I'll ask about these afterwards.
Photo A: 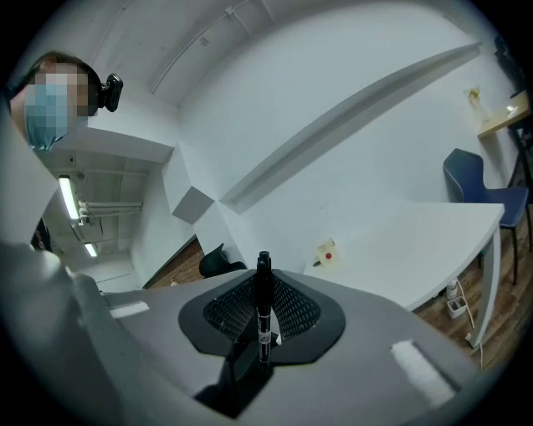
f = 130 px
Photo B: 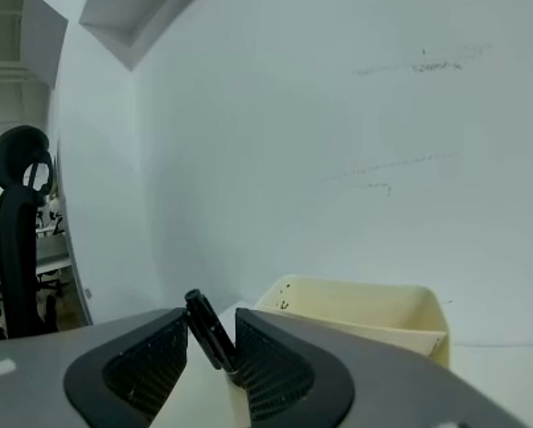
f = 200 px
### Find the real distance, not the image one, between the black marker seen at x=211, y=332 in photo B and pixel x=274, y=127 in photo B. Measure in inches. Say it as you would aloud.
Nine inches.

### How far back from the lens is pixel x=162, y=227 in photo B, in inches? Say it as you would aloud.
Seventeen inches.

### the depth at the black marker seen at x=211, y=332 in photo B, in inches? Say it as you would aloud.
Four inches.

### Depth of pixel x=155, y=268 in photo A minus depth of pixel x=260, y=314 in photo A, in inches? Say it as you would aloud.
Sixty-seven inches.

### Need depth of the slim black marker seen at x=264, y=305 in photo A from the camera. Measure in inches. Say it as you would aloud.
Four inches.

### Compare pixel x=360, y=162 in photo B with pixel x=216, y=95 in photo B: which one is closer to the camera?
Pixel x=360, y=162 in photo B.

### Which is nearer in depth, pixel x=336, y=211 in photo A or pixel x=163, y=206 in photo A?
Pixel x=336, y=211 in photo A.

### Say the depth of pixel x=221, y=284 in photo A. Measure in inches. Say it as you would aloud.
Three inches.

